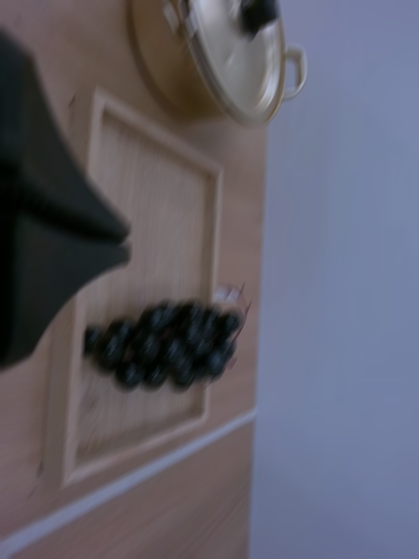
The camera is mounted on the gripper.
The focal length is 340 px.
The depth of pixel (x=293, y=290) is 45.3 cm.
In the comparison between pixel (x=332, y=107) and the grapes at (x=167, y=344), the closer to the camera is the grapes at (x=167, y=344).
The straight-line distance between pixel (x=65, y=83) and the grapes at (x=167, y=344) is 19.7 cm.
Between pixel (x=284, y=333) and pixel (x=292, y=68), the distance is 37.3 cm.
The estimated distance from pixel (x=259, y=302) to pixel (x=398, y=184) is 22.3 cm.
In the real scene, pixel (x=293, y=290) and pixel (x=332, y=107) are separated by 24.4 cm, point to point.
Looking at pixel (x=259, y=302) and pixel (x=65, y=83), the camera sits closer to pixel (x=65, y=83).
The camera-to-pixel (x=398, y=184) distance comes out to 38.5 cm.
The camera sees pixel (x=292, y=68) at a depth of 47.6 cm.
